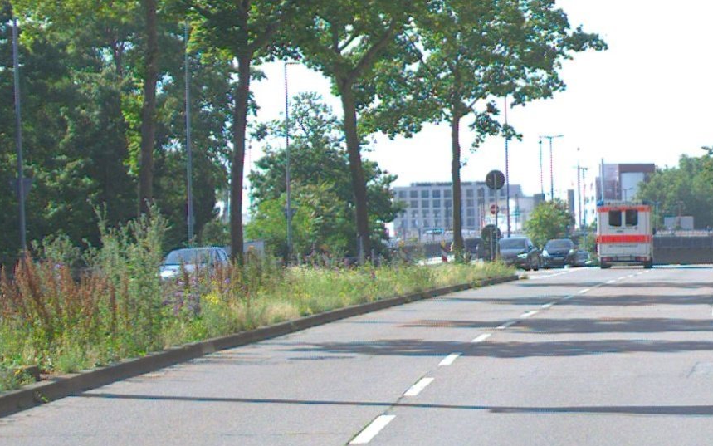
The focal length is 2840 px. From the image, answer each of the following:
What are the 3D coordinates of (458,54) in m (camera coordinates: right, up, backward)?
(2.79, 4.57, -77.70)

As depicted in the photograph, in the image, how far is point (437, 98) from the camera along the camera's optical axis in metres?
79.7

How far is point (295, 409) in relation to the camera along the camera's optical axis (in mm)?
25039

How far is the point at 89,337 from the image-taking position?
30539 millimetres

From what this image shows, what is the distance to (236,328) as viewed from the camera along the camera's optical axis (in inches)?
1513

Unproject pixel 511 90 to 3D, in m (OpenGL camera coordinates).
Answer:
(4.26, 3.62, -78.12)

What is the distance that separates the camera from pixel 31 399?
25.0 m

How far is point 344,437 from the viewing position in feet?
70.9

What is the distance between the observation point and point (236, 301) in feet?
128

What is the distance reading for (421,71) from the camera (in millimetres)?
77918

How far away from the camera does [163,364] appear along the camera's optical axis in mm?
31820

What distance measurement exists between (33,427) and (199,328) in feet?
43.8

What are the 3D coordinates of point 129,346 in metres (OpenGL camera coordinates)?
(-2.50, -1.35, -31.57)
